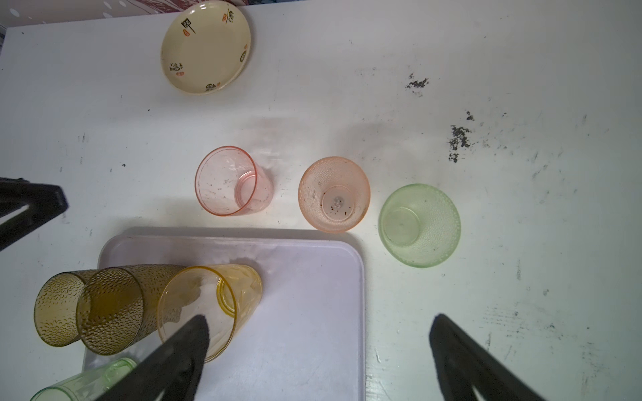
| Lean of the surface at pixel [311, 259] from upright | 90° |
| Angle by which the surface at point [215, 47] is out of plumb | 90° |
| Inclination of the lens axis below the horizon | 79° |
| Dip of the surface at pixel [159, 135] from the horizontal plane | 0° |
